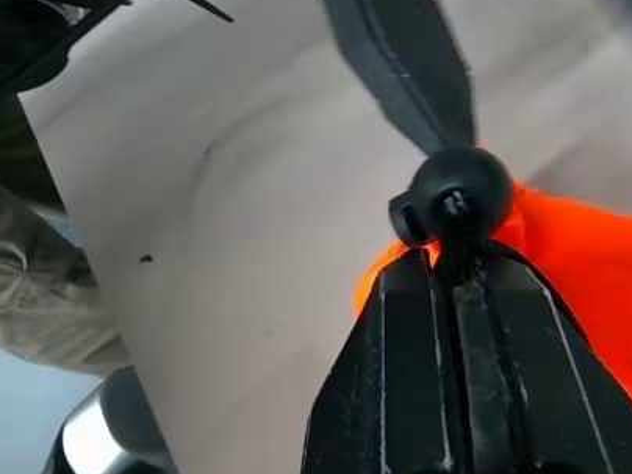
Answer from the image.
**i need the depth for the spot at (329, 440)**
around 2.4 in

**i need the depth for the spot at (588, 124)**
around 9.3 in

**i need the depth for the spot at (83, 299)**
around 31.2 in

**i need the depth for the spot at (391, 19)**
around 5.1 in

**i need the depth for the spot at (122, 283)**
around 12.1 in

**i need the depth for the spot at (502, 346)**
around 2.6 in

